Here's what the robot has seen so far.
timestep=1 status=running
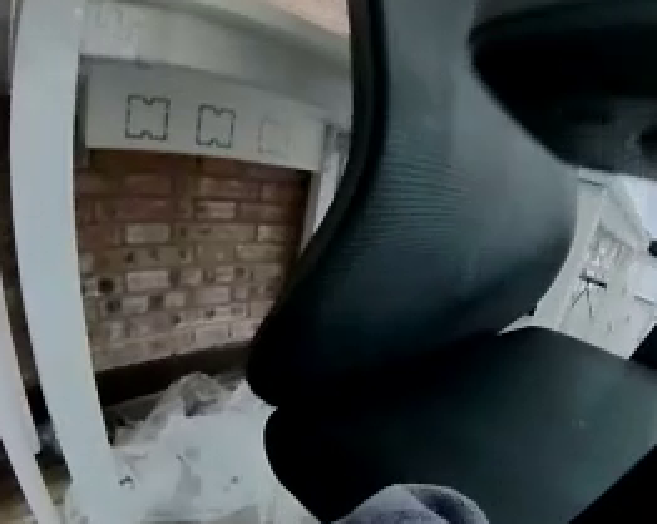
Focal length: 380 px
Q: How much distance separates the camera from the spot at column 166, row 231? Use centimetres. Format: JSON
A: {"answer_cm": 92.1}
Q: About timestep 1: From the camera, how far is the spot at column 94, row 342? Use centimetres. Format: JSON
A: {"answer_cm": 84.2}
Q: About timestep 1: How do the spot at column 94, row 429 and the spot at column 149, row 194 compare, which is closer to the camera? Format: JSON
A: {"answer": "spot at column 94, row 429"}
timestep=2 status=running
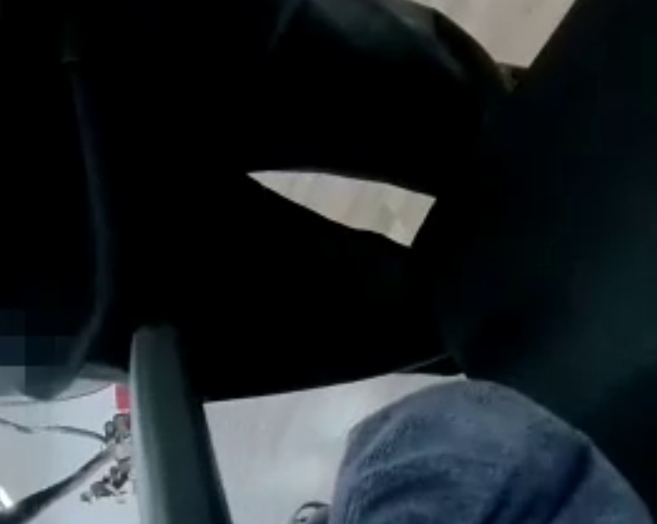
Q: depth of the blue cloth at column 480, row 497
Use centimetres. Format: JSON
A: {"answer_cm": 8.6}
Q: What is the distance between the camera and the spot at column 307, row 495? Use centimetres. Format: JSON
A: {"answer_cm": 132.0}
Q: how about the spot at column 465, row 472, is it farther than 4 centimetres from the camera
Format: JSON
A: {"answer": true}
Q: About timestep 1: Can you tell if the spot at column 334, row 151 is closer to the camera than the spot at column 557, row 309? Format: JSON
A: {"answer": false}
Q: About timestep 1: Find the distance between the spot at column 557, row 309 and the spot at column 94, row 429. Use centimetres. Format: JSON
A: {"answer_cm": 81.7}
